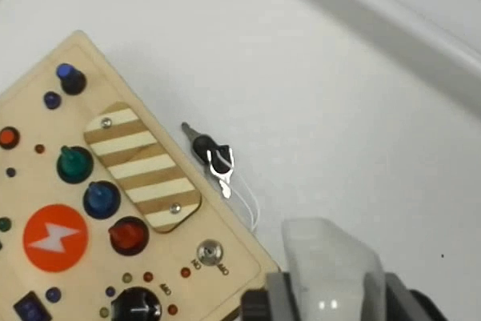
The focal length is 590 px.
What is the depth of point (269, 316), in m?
0.144
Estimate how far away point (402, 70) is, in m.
0.357
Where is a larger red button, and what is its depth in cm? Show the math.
Pixel: (54, 228)
Edges: (56, 204), (56, 271)
Apparent span = 271 - 204 = 67 px
Real span: about 3.9 cm
Distance from the camera = focal length * real span / apparent span = 590 * 3.9 / 67 = 34.3 cm
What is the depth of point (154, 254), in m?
0.329
